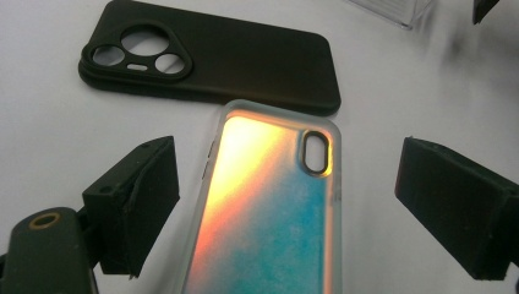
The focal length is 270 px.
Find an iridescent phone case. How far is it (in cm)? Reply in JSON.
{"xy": [263, 249], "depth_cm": 13.3}
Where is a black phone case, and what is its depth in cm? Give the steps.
Location: (262, 64)
Endpoints: (90, 41), (335, 78)
Size in the image = √((335 - 90)² + (78 - 41)²) = 248 px
True size ≈ 16.0 cm
Distance from the camera = focal length · true size / size in the image = 270 · 16.0 / 248 = 17.4 cm
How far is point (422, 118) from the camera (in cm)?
20.2
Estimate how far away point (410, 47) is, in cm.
24.6
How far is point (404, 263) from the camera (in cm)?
14.3
